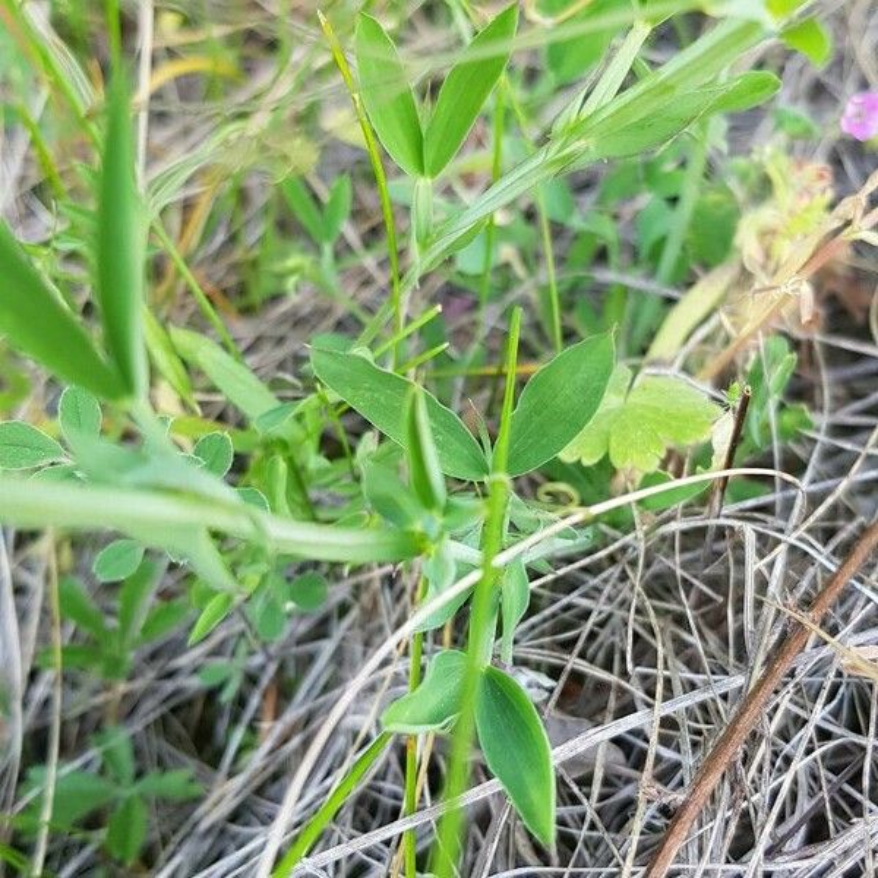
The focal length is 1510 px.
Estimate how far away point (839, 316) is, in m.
0.35
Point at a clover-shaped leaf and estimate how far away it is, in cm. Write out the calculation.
Location: (643, 422)
Endpoints: (561, 454), (708, 400)
Size in pixels = √((708 - 561)² + (454 - 400)²) = 157 px
Actual size ≈ 2.9 cm
Distance = focal length · actual size / size in pixels = 1510 · 2.9 / 157 = 27.9 cm
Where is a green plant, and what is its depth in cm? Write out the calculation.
Location: (111, 796)
Endpoints: (21, 815), (201, 788)
Size in pixels = √((201 - 21)² + (815 - 788)²) = 182 px
Actual size ≈ 3.8 cm
Distance = focal length · actual size / size in pixels = 1510 · 3.8 / 182 = 31.5 cm
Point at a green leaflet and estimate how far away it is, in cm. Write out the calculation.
Location: (122, 246)
Endpoints: (116, 76), (128, 392)
Size in pixels = √((128 - 116)² + (392 - 76)²) = 316 px
Actual size ≈ 4.1 cm
Distance = focal length · actual size / size in pixels = 1510 · 4.1 / 316 = 19.6 cm
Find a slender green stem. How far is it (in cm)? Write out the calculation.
Location: (480, 619)
Endpoints: (445, 874), (520, 312)
Size in pixels = √((520 - 445)² + (874 - 312)²) = 567 px
Actual size ≈ 8.3 cm
Distance = focal length · actual size / size in pixels = 1510 · 8.3 / 567 = 22.1 cm
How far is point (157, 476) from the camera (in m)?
0.20
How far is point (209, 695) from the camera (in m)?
0.33
